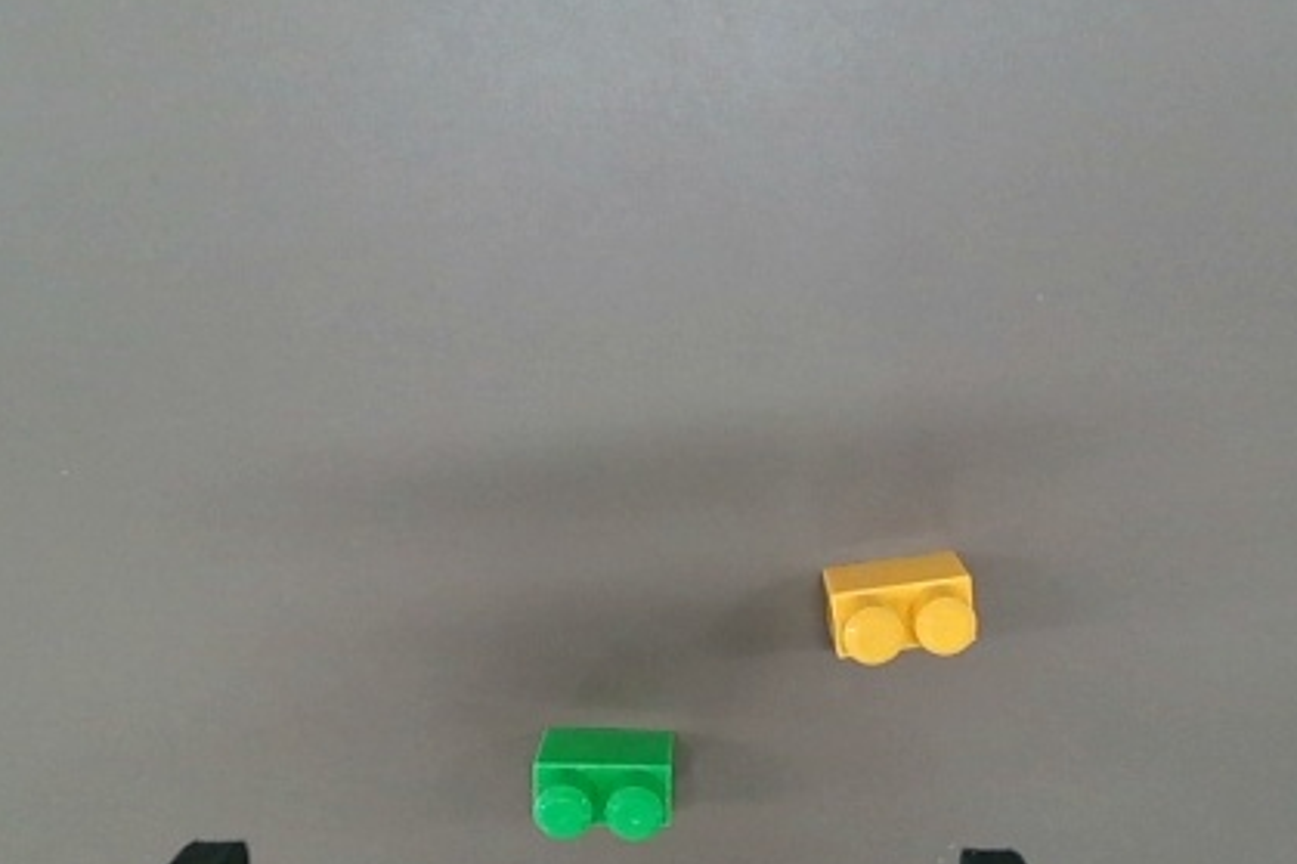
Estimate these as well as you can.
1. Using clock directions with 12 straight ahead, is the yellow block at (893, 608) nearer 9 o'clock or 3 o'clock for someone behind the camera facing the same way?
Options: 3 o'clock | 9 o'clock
3 o'clock
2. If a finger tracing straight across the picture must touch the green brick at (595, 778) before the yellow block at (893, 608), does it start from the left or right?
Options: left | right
left
